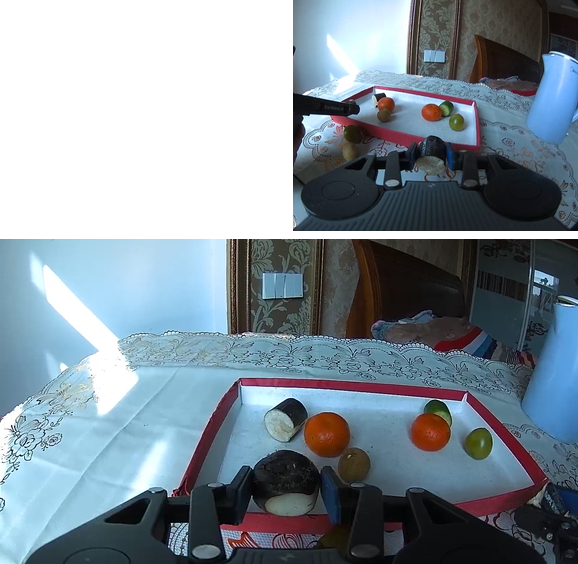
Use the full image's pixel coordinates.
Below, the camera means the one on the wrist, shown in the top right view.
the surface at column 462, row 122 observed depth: 0.260 meters
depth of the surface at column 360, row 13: 0.608 meters
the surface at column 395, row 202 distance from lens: 0.043 meters
